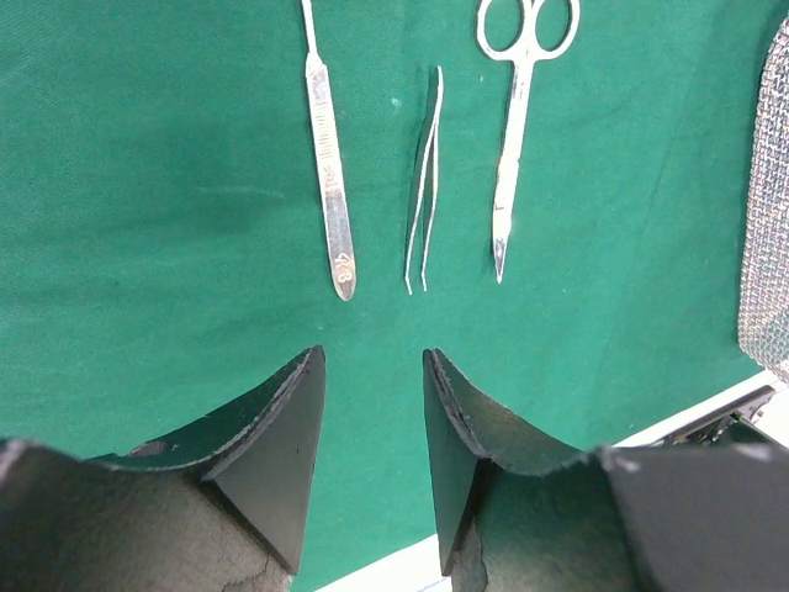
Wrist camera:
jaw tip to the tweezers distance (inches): 3.9
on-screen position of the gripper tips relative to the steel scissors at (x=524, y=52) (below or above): below
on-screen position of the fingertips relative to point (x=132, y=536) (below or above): above
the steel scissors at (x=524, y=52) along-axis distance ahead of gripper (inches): 5.2
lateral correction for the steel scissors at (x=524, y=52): right
